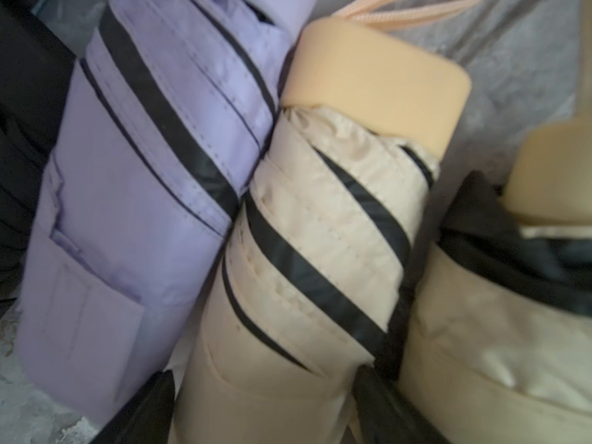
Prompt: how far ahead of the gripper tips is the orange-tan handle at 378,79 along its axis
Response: Looks like 0.019 metres.

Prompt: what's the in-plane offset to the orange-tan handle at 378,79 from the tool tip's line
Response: Needs 0.031 metres to the right and 0.091 metres up to point at the orange-tan handle at 378,79.

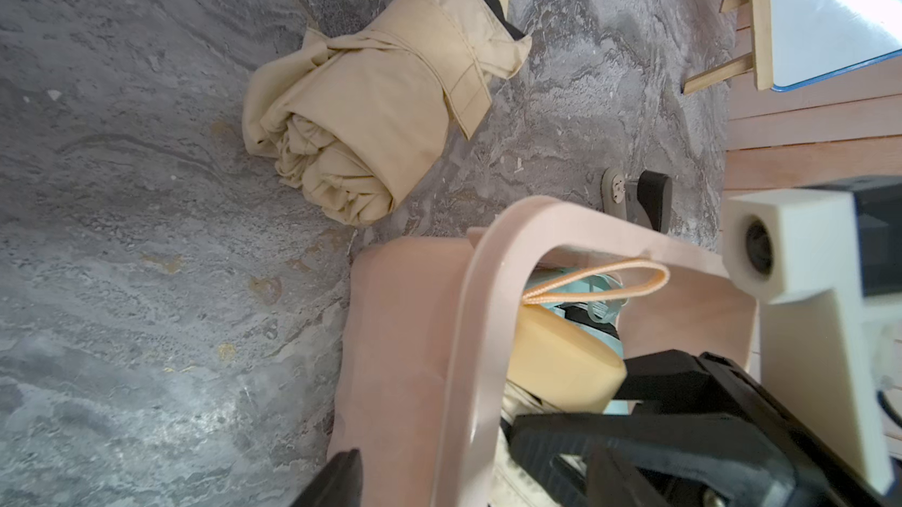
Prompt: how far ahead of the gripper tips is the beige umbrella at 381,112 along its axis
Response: Looks like 0.105 metres.

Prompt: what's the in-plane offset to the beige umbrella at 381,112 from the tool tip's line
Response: Needs 0.041 metres to the left and 0.070 metres up to point at the beige umbrella at 381,112.

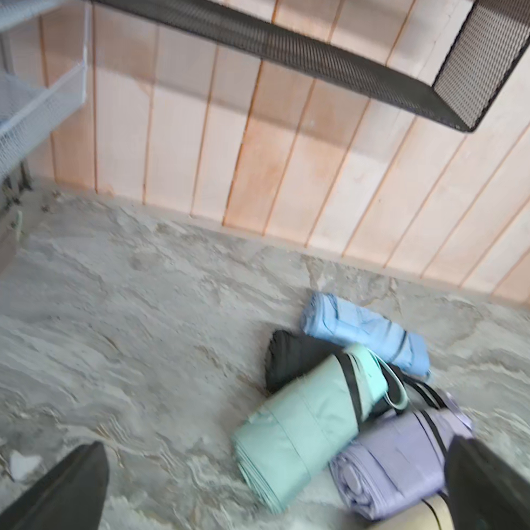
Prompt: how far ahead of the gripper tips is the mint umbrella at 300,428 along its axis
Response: Looks like 0.148 metres.

